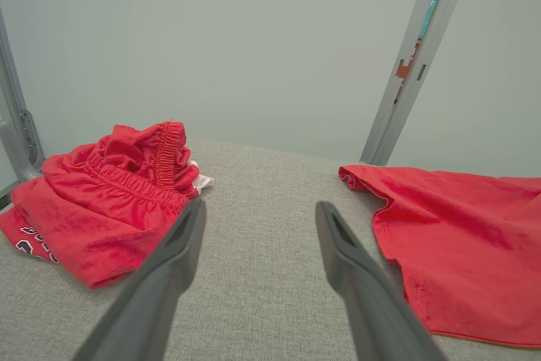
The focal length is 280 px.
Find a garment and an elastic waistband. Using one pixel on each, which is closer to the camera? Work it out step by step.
Garment: at (90, 217), depth ≈ 20.3 cm
Elastic waistband: at (126, 180), depth ≈ 23.5 cm
Depths: 20.3 < 23.5
Closer to the camera: garment
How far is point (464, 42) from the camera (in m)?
0.574
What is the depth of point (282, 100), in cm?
68.4
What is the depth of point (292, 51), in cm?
62.4
